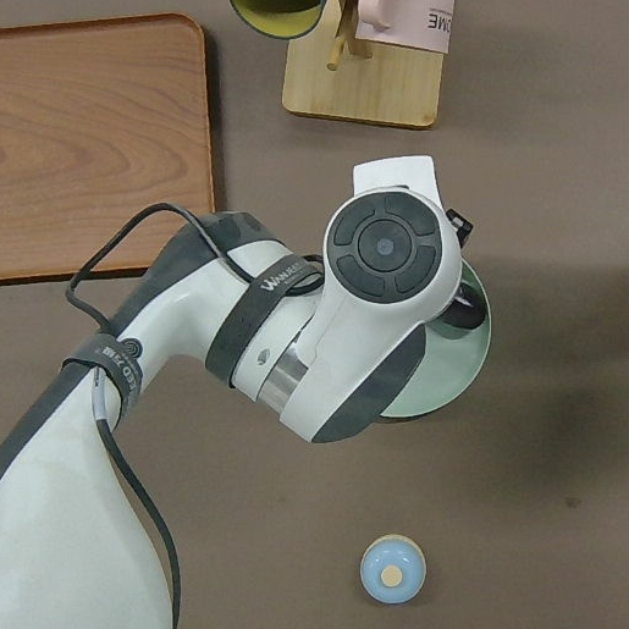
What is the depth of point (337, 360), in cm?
52.1
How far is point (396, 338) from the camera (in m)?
0.54
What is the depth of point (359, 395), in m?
0.54
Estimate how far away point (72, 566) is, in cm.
39.6
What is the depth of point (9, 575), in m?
0.39
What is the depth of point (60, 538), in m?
0.40
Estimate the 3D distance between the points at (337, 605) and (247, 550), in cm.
10.5
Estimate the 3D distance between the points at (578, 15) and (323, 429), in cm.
56.7
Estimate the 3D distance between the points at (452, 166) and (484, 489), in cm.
33.2
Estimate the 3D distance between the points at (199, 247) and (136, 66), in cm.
42.9
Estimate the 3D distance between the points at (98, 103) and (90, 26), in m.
0.09
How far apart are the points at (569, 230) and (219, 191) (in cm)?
36.1
